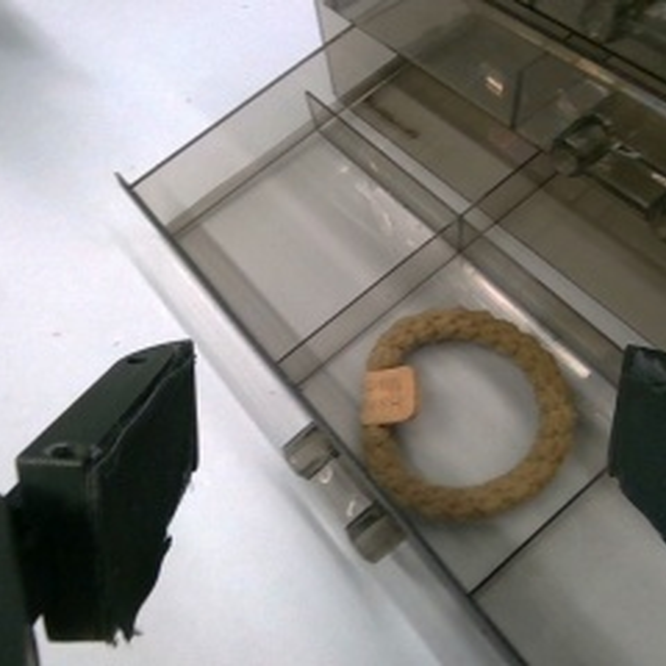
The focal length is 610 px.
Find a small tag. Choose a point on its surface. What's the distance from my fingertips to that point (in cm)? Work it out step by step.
Where the fingertips would meet: at (390, 368), depth: about 11.2 cm
Small tag: at (389, 384), depth: about 15.6 cm
Ahead = object depth - fingertip depth = 15.6 - 11.2 = 4.4 cm
Right of the fingertips: about 0.3 cm
Down from the fingertips: about 0.7 cm
Straight-line distance = sqrt(ahead^2 + right^2 + down^2) = sqrt(4.4^2 + 0.3^2 + 0.7^2) = 4.5 cm
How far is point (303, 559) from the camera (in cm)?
15.2
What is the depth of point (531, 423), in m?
0.157
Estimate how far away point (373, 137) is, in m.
0.210
